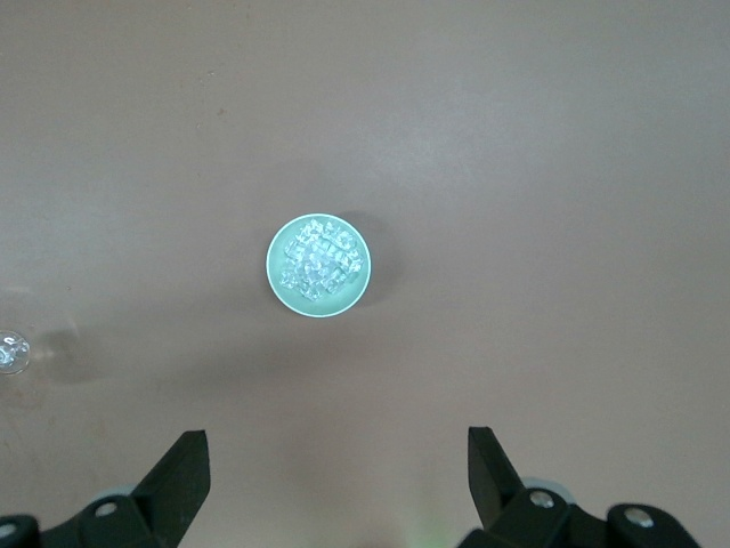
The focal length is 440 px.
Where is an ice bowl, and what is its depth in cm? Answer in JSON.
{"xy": [319, 266], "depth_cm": 59.6}
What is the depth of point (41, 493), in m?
0.683
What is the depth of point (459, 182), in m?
0.601
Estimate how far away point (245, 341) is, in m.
0.641
